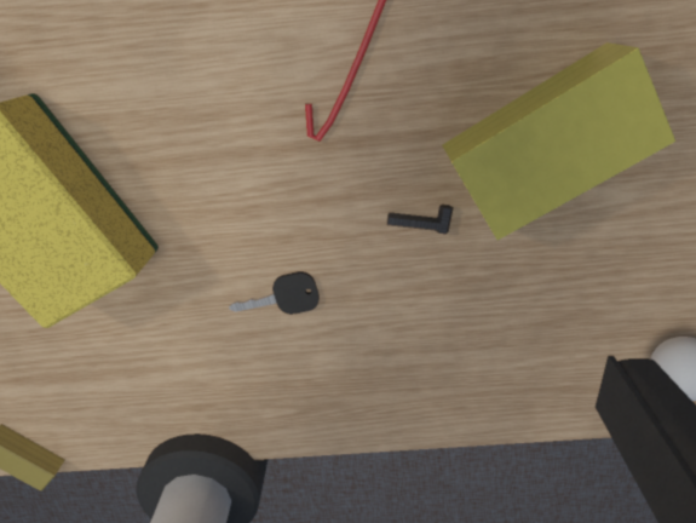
In this image, the depth of the ball located at (690, 366) is roughly 33 cm.
In this image, the depth of the hex key located at (423, 220) is roughly 32 cm.
In this image, the depth of the block located at (561, 138) is roughly 27 cm.
In this image, the depth of the sponge located at (46, 213) is roughly 29 cm.
In this image, the depth of the surface at (442, 214) is roughly 32 cm.
In this image, the depth of the surface at (44, 492) is roughly 174 cm.
From the viewpoint of this photo, the surface at (536, 42) is 28 cm away.
